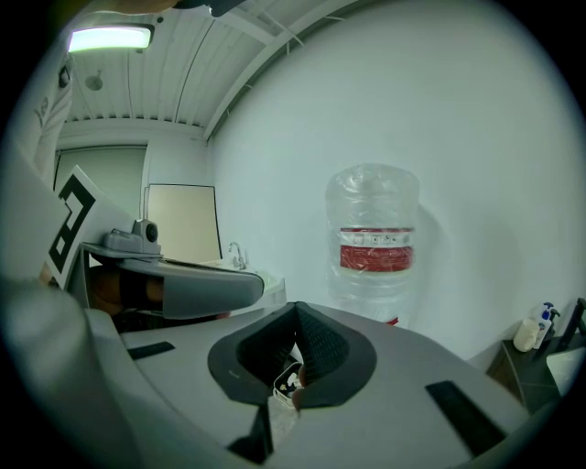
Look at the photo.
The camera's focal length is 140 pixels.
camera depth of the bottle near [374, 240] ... 27.5cm
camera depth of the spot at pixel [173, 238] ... 137.0cm
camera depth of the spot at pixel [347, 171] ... 31.8cm
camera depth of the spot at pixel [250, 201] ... 109.4cm
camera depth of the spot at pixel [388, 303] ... 27.3cm
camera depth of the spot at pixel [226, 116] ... 144.3cm
